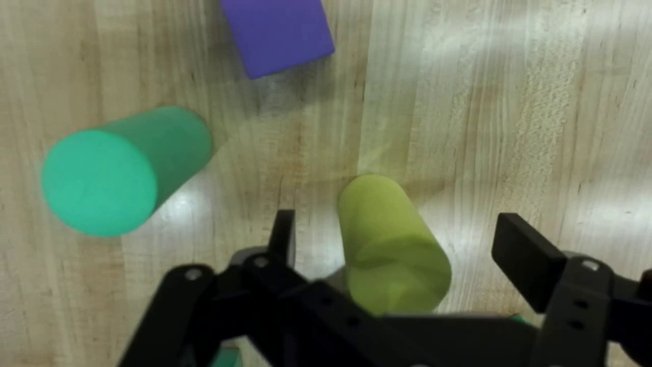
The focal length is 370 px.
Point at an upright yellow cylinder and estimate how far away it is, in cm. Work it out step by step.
Location: (376, 216)
Endpoints: (343, 250), (436, 239)
Size in pixels = sqrt((436 - 343)^2 + (250 - 239)^2) = 94 px
Real size: about 3.5 cm
Depth = focal length * real size / size in pixels = 370 * 3.5 / 94 = 13.8 cm
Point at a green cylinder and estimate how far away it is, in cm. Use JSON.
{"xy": [99, 184], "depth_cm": 12.6}
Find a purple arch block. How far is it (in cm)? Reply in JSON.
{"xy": [279, 36], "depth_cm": 14.6}
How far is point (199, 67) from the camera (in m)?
0.189
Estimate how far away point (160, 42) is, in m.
0.186
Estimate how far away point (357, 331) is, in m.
0.080
